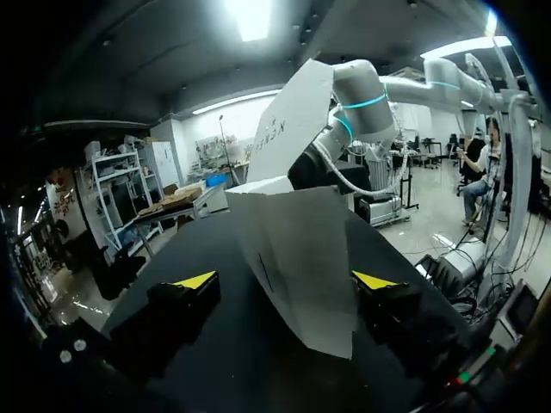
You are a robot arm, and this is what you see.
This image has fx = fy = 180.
- Which of the spot at (166, 179) and the spot at (154, 229) is at the front, depth-wise?
- the spot at (154, 229)
- Where along the depth axis is the spot at (135, 173), counting from the camera?
- ~2.49 meters
- is the spot at (373, 271) nearer to camera compared to the spot at (159, 97)
Write 1 for yes and 0 for no.
- 1
- Work out how far the spot at (229, 64) is from the camera's viewpoint.
- ~2.89 meters
- For this image, determine the depth of the spot at (285, 58).
- ~3.21 meters
- Using depth, how far is the spot at (154, 229) from the spot at (159, 97)?
- ~3.29 meters
